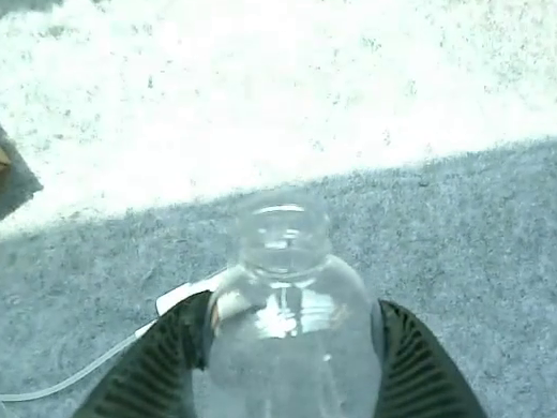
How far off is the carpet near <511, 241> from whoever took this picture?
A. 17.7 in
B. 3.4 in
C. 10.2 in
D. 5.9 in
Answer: C. 10.2 in
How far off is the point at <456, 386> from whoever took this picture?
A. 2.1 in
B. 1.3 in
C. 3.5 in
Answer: C. 3.5 in
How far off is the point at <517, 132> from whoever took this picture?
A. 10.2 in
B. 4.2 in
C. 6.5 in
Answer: A. 10.2 in
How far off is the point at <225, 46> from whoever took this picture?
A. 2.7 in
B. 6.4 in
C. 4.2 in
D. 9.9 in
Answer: D. 9.9 in
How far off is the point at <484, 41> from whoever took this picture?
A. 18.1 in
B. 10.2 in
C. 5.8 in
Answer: B. 10.2 in
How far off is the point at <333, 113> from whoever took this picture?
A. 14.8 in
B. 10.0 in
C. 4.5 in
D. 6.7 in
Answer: B. 10.0 in
